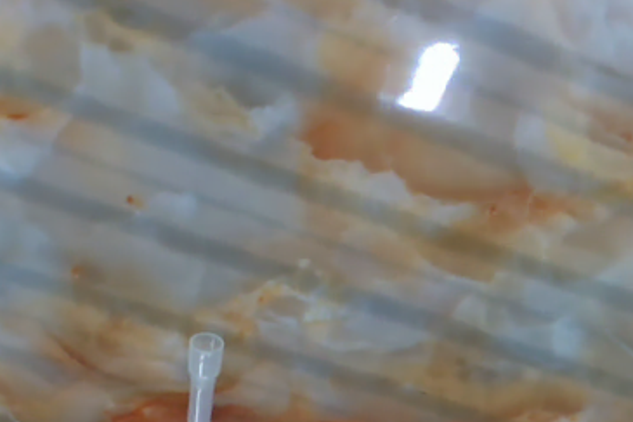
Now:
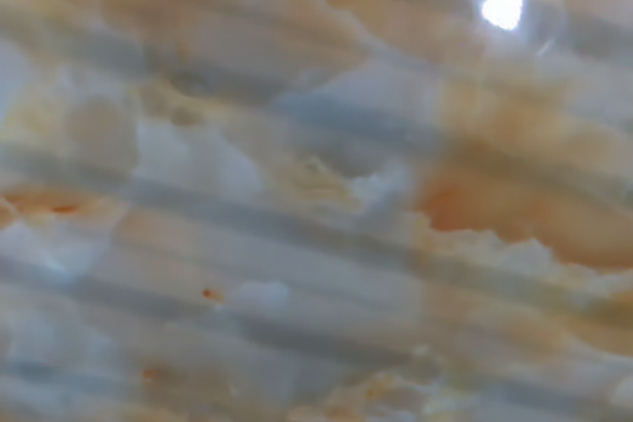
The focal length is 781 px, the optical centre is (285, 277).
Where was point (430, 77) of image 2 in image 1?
[312, 29]
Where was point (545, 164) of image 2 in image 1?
[399, 108]
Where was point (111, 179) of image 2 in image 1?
[57, 94]
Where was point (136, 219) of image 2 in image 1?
[75, 130]
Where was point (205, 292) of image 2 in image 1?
[128, 199]
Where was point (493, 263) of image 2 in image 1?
[360, 189]
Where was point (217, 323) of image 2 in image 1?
[137, 227]
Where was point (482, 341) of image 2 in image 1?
[352, 257]
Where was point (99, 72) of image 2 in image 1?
[54, 2]
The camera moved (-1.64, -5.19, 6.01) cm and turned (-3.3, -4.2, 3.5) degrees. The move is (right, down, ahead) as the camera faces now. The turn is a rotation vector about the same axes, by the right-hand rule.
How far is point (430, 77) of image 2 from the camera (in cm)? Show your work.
In image 1: (312, 29)
Lens distortion: small
Corrected for the turn = (312, 29) rotated by (3.3, 4.2, -3.5) degrees = (354, -26)
Disparity in y = -26 − 77 = -103 px
Pixels from centre = -26 − 277 = -303 px
Depth = (focal length × move down − pixels from centre × move ahead) ÷ disparity = (781 × (-5.19) − (-303) × 6.01) ÷ (-103) = (-4053.39 − (-1821.03)) ÷ (-103) = -2232.36 ÷ (-103) = 21.7 cm
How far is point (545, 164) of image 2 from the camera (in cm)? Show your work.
In image 1: (399, 108)
Lens distortion: small
Corrected for the turn = (399, 108) rotated by (3.3, 4.2, -3.5) degrees = (448, 49)
Disparity in y = 49 − 164 = -115 px
Pixels from centre = 49 − 277 = -228 px
Depth = (focal length × move down − pixels from centre × move ahead) ÷ disparity = (781 × (-5.19) − (-228) × 6.01) ÷ (-115) = (-4053.39 − (-1370.28)) ÷ (-115) = -2683.11 ÷ (-115) = 23.3 cm
